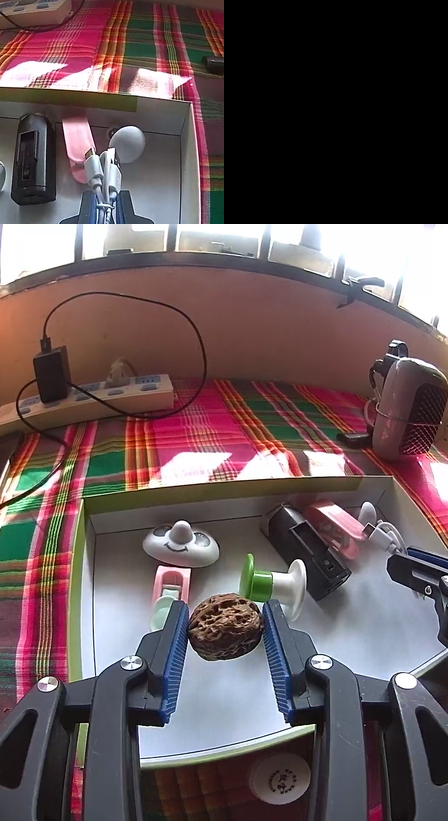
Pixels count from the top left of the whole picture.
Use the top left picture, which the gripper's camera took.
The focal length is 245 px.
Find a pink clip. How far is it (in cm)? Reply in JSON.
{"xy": [79, 141], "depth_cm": 15.1}
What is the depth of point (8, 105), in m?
0.188
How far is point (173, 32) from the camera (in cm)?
30.3
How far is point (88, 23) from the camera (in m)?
0.325
